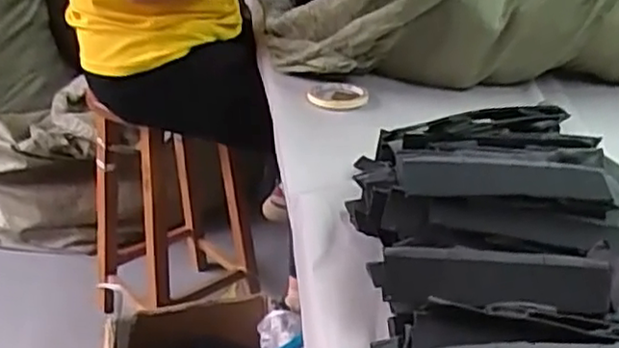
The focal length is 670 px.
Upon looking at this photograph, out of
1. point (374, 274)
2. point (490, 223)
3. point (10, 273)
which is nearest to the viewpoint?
point (490, 223)

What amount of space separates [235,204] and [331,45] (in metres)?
0.706

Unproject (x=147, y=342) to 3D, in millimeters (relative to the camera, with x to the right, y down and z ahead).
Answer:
(-294, 316, 1325)

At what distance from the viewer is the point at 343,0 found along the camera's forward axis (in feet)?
3.276

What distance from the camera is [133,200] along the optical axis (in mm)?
1880

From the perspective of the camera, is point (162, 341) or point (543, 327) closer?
point (543, 327)

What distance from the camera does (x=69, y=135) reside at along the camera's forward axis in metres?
1.785

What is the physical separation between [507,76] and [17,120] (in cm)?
148.7

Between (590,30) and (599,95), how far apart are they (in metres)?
0.119

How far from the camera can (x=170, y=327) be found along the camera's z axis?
4.401 feet

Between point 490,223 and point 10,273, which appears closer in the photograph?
point 490,223

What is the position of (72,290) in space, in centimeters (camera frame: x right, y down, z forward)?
(-59.3, 30.0, 185.4)

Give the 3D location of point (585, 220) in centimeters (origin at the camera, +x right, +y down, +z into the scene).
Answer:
(24.2, 4.0, 56.1)

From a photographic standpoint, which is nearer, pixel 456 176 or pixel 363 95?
pixel 456 176

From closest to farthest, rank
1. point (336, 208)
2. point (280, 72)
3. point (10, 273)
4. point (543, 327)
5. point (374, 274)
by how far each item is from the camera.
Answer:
1. point (543, 327)
2. point (374, 274)
3. point (336, 208)
4. point (280, 72)
5. point (10, 273)

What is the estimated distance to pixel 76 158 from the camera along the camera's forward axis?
1.820m

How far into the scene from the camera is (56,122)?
1.816m

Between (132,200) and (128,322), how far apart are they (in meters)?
0.626

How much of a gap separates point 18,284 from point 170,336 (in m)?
0.758

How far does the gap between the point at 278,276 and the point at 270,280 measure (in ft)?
0.082

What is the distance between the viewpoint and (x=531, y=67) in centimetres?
107.1

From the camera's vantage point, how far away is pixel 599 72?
3.619 ft

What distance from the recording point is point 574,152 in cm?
60.2
